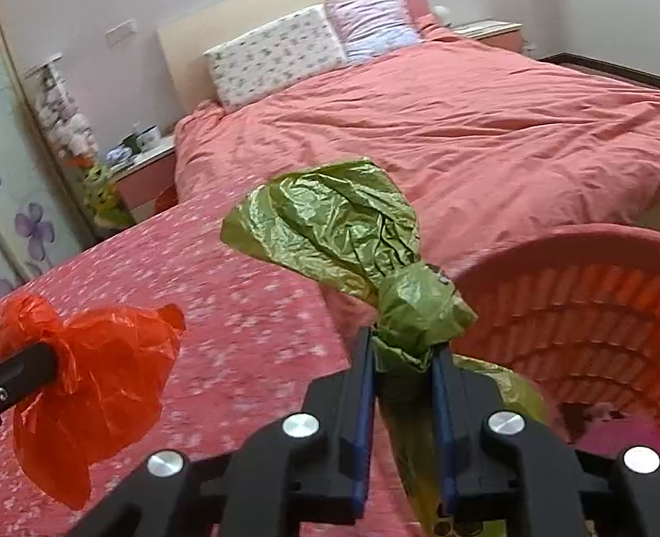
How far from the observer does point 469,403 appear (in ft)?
0.272

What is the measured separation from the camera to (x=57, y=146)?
2.082 m

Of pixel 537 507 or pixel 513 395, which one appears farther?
pixel 513 395

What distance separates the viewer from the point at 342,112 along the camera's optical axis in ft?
5.069

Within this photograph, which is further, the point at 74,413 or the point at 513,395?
the point at 74,413

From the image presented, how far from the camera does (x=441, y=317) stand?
0.355 feet

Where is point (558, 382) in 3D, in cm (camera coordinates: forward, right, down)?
(40.3, 23.0, 12.3)

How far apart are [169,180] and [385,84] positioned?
117.5 cm

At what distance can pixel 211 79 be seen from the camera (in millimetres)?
2081

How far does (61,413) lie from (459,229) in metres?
0.691

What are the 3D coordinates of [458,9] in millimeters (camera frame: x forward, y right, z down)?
(2396, 771, -1651)

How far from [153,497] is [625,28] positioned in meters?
3.090

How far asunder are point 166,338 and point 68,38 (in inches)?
102.95

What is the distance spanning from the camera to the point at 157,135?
2232 mm

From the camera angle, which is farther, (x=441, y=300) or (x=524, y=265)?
(x=524, y=265)

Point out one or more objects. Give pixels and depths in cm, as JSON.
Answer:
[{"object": "pink plastic basket", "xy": [658, 332], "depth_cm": 30.1}, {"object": "green-yellow plastic bag", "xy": [348, 231], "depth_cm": 14.9}]

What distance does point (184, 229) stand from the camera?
52.8cm

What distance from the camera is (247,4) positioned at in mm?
2060
